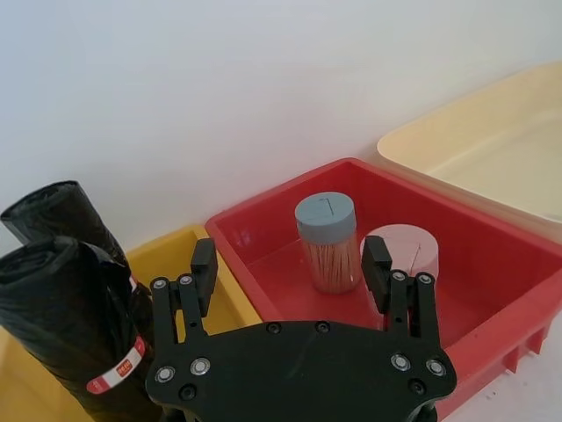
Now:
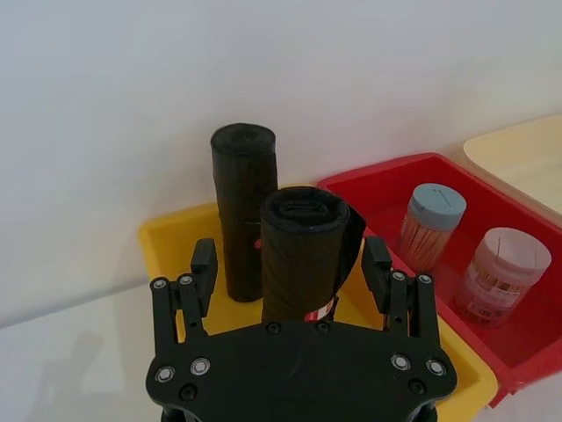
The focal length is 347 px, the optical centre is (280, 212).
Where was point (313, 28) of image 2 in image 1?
[123, 70]
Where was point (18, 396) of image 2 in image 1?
out of view
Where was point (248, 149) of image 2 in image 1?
[36, 208]
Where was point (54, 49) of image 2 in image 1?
out of view
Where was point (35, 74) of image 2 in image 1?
out of view
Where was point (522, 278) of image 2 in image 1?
hidden
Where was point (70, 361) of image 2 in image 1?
out of view
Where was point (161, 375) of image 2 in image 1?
on the gripper
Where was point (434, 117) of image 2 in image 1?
[329, 121]
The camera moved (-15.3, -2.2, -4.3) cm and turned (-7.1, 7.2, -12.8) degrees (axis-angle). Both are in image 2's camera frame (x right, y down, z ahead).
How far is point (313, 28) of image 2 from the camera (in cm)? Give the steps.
Same point in image 1: (123, 70)
Lens distortion: small
Without the rotation = (123, 70) rotated by (7.1, -7.2, 12.8) degrees = (100, -36)
Disparity in x = 100 - 313 = -213 px
Pixels from centre = 100 - 280 = -180 px
Depth = (focal length * move right - pixels from centre * move ahead) / disparity = (347 * (-15.3) - (-180) * (-4.3)) / (-213) = (-5309.1 - 774) / (-213) = -6083.1 / (-213) = 28.6 cm
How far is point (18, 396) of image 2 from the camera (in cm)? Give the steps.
Same point in image 1: out of view, so can't triangulate
Depth ~ 25.5 cm
